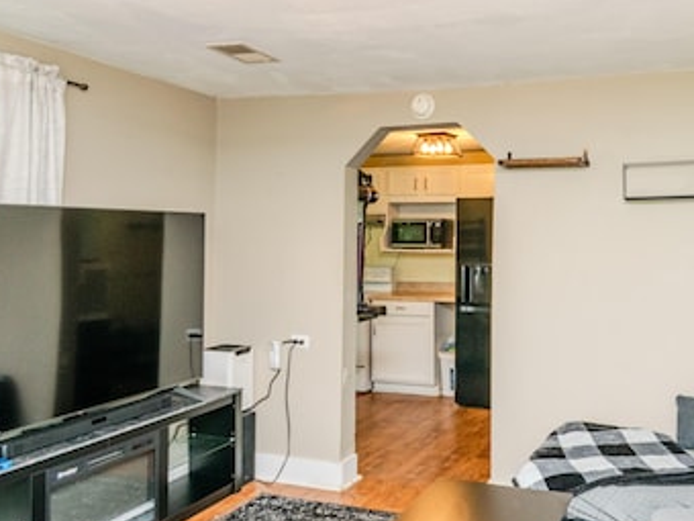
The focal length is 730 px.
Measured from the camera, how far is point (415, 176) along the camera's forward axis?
7.78 m

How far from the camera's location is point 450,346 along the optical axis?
24.7 feet

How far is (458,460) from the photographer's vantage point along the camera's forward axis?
502cm

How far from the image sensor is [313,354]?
4.65m

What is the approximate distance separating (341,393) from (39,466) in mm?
2006

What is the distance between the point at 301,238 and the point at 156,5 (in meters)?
1.89

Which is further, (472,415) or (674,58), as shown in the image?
(472,415)

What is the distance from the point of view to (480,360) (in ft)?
22.4

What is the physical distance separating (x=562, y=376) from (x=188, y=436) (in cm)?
219

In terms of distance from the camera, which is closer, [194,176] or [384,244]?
[194,176]

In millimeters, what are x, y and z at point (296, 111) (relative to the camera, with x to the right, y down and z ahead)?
(-305, -930, 4735)

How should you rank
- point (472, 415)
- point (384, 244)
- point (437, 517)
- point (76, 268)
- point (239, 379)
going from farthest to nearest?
point (384, 244) > point (472, 415) > point (239, 379) > point (76, 268) > point (437, 517)

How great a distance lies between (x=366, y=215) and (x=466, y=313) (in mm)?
1888

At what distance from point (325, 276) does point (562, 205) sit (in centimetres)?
152

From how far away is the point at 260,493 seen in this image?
4332mm

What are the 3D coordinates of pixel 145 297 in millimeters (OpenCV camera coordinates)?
(-1025, 197, 3815)

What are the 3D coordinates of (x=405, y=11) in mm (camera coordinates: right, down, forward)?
(243, -1002, 3044)

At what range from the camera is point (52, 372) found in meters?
3.24

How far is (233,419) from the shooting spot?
427 cm

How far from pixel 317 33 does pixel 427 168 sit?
4.46 metres

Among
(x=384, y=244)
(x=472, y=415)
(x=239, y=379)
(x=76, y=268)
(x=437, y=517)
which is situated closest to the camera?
(x=437, y=517)

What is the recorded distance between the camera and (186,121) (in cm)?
468

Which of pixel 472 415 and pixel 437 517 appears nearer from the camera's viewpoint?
pixel 437 517
